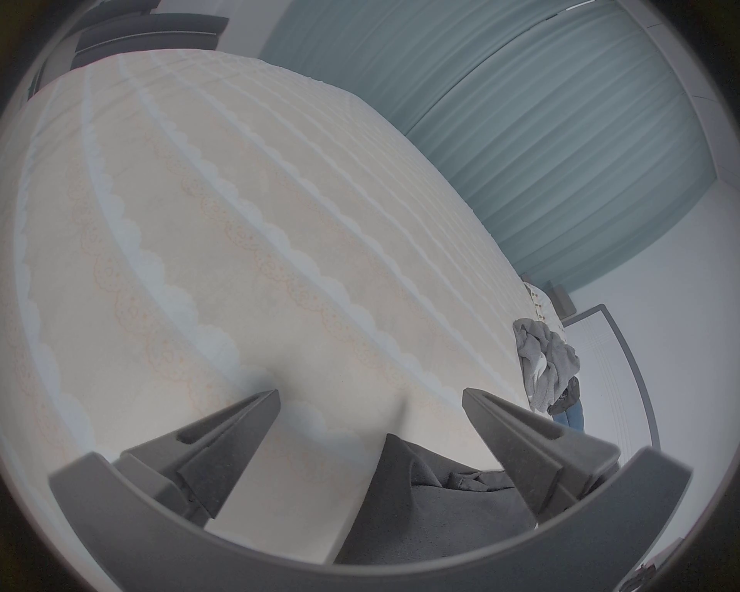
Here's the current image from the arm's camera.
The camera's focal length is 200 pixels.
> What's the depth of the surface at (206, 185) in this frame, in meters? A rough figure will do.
Approximately 0.11m.
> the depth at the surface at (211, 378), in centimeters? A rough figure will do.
Looks like 7cm.
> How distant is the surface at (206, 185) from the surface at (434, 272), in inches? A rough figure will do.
I'd say 10in.
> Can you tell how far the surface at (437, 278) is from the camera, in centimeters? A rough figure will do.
The depth is 25cm.
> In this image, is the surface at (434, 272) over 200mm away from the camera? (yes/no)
yes
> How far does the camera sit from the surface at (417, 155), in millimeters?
About 736mm.
